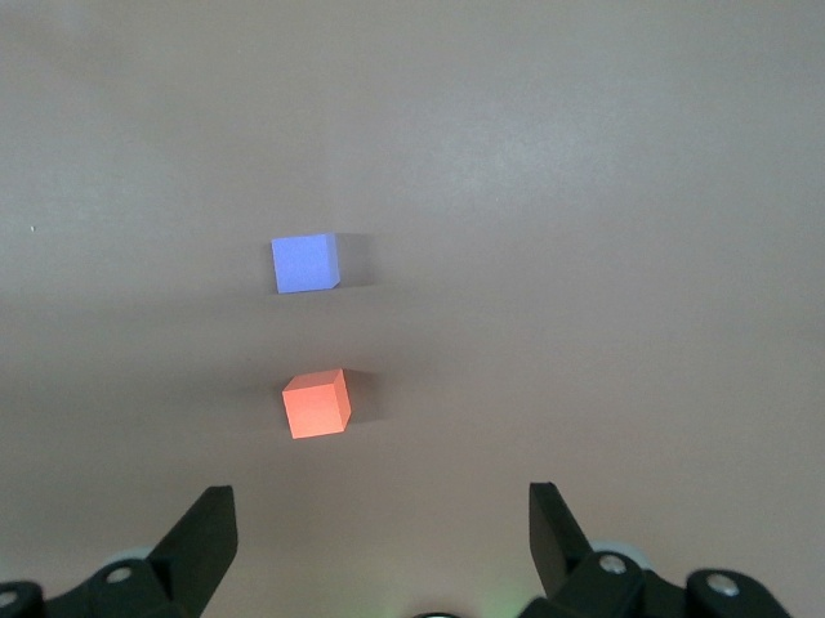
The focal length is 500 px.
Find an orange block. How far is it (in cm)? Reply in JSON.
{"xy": [316, 399], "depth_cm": 57.6}
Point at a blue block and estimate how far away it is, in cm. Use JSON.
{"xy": [304, 258], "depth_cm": 53.8}
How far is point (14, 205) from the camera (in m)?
0.601
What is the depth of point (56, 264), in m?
0.615
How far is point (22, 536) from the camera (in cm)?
69.1
